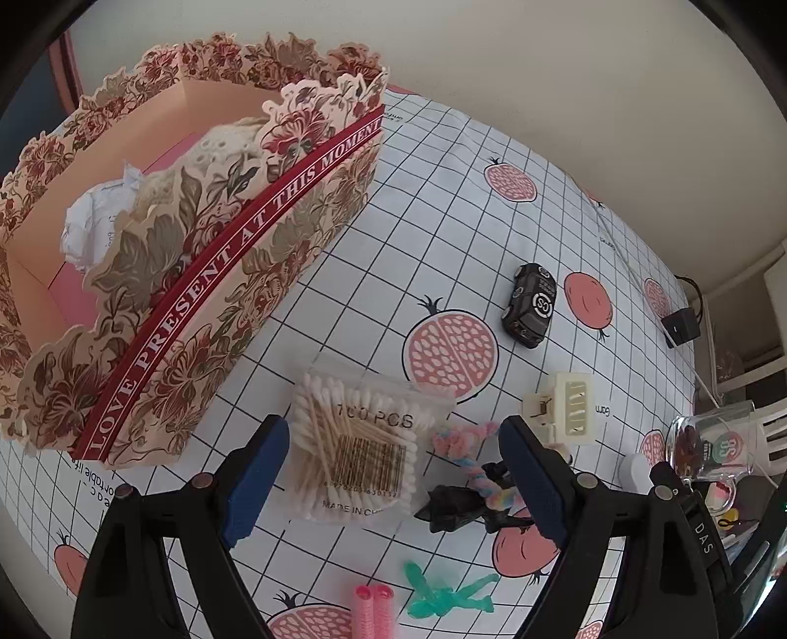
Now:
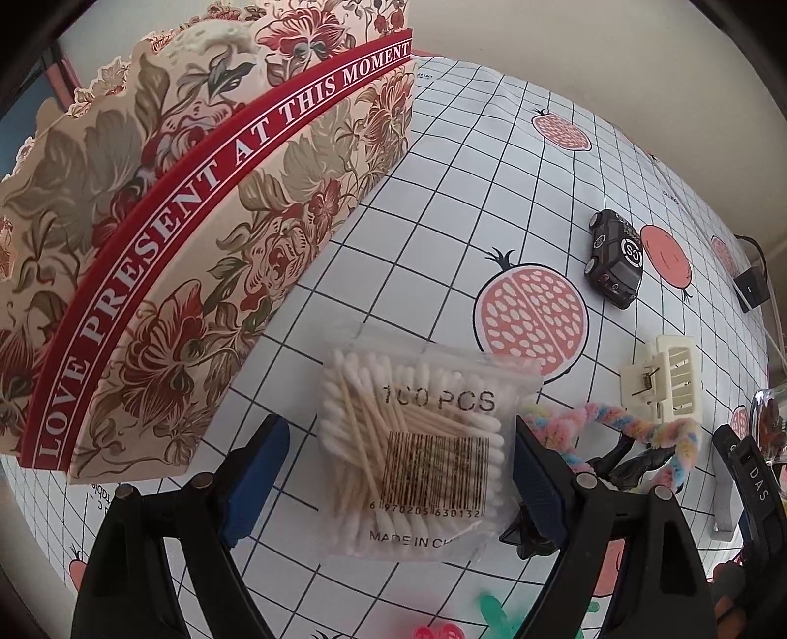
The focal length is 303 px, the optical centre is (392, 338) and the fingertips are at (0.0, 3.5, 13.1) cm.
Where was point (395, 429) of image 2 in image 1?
[344, 433]
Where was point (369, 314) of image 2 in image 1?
[324, 345]
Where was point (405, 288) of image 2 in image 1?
[352, 326]
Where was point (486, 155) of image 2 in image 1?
[434, 208]
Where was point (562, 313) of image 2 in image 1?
[475, 350]
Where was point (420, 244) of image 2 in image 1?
[367, 290]
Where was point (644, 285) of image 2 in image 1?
[557, 328]
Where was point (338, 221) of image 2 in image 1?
[305, 267]
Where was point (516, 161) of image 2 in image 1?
[460, 215]
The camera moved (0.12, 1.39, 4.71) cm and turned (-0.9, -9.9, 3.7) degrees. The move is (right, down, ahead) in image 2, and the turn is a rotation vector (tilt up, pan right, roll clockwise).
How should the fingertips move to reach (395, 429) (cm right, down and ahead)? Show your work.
In image 1: (344, 433)
Lens distortion: small
With the camera's turn undone = (344, 433) rotated by (0.9, 9.9, -3.7) degrees = (403, 428)
Parallax in x = 403 - 395 = 8 px, too small to triangulate
Depth by eye ≈ 9.7 cm
Right of the camera = (x - centre x) × depth / focal length = (395 - 392) × 9.7 / 303 = 0.1 cm
Down from the camera = (y - centre y) × depth / focal length = (429 - 338) × 9.7 / 303 = 2.9 cm
From the fingertips = (right, down, depth) - fingertips = (0.1, 2.9, 9.7) - (0.0, 3.5, 13.1) = (0.1, -0.6, -3.4) cm
Would the fingertips close on that exact spot? maybe
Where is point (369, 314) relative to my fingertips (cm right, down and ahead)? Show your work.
In image 1: (324, 345)
Lens distortion: small
With the camera's turn undone = (324, 345) rotated by (0.9, 9.9, -3.7) degrees = (378, 343)
Parallax in y = 343 - 314 = 29 px
Pixels from centre = 343 - 338 = 5 px
Depth = (focal length × move down - pixels from centre × move ahead) / parallax = (303 × 1.39 - 5 × 4.71) / 29 = (421.17 - 23.55) / 29 = 397.62 / 29 = 13.7 cm
Right of the camera = (x - centre x) × depth / focal length = (369 - 392) × 13.7 / 303 = -1.0 cm
Down from the camera = (y - centre y) × depth / focal length = (314 - 338) × 13.7 / 303 = -1.1 cm
From the fingertips = (right, down, depth) - fingertips = (-1.0, -1.1, 13.7) - (0.0, 3.5, 13.1) = (-1.0, -4.6, 0.6) cm
Would the fingertips close on that exact spot? no
